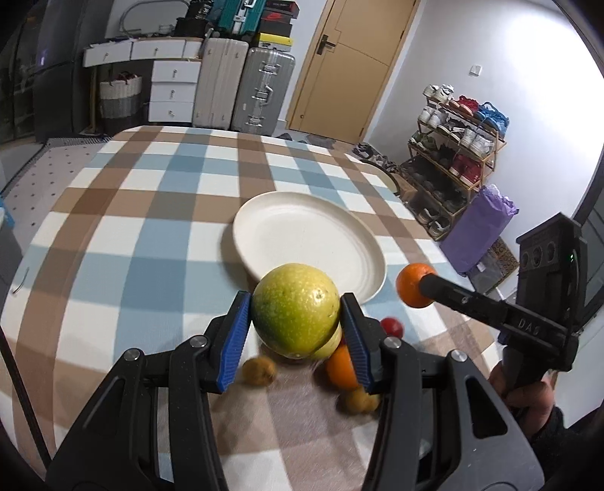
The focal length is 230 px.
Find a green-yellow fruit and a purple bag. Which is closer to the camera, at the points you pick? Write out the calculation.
Green-yellow fruit: at (296, 299), depth ≈ 10.2 cm
Purple bag: at (489, 212), depth ≈ 111.9 cm
Depths: 10.2 < 111.9
Closer to the camera: green-yellow fruit
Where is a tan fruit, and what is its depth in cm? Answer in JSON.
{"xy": [259, 370], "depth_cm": 17.3}
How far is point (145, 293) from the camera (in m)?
0.209
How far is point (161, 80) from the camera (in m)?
1.283
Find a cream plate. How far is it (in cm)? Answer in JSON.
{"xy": [279, 227], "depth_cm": 35.0}
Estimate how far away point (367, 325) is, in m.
0.085
